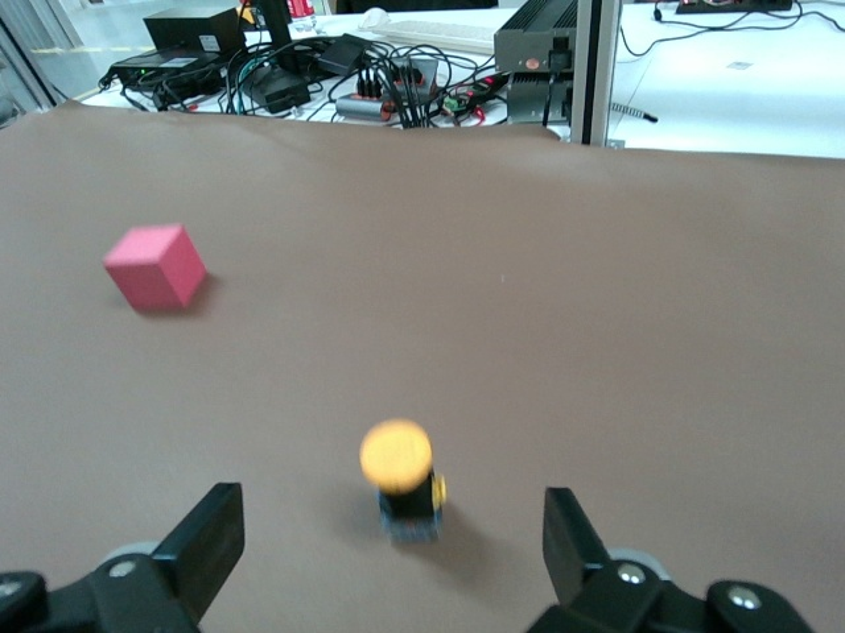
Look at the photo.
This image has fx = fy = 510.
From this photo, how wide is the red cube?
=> about 7.8 centimeters
